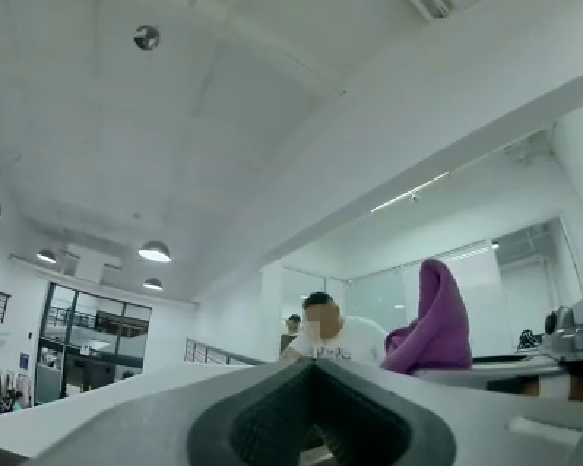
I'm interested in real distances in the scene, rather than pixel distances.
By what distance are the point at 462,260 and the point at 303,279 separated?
235.1 centimetres

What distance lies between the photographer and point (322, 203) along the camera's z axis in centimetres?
175.4

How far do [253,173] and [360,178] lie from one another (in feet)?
7.407

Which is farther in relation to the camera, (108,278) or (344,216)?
(108,278)

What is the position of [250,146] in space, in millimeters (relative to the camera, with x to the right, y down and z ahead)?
(-572, -1198, 2977)

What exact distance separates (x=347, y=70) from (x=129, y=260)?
6.641 m

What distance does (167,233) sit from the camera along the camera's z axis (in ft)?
16.126

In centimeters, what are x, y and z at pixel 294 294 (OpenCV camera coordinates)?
(4.0, 97.0, 339.5)

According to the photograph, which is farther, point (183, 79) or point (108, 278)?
point (108, 278)

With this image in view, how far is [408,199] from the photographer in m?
3.179

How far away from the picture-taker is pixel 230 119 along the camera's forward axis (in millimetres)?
2616

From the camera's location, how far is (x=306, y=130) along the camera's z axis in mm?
2495

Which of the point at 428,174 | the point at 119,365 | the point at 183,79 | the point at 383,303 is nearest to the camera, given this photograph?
the point at 428,174

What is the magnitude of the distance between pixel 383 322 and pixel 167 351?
20.593ft

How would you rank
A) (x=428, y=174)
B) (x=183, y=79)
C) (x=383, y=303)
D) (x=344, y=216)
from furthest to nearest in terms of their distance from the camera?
1. (x=383, y=303)
2. (x=183, y=79)
3. (x=344, y=216)
4. (x=428, y=174)

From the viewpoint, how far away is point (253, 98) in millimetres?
2364

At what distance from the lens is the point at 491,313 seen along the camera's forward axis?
1.775 m

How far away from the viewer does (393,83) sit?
1.446 meters

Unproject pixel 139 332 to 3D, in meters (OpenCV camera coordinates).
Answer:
(-4.685, 2.928, 5.667)

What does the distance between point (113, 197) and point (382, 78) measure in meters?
4.957

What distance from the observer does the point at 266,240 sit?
2.482 m

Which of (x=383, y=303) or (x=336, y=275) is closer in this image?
(x=383, y=303)

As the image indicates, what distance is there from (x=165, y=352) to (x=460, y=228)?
25.536 feet
